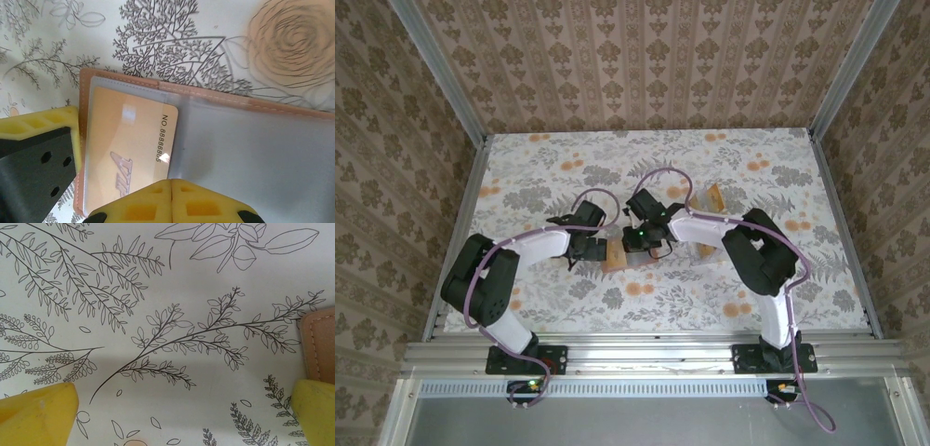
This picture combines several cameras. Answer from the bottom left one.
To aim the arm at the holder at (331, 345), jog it 6 centimetres right and 2 centimetres up.
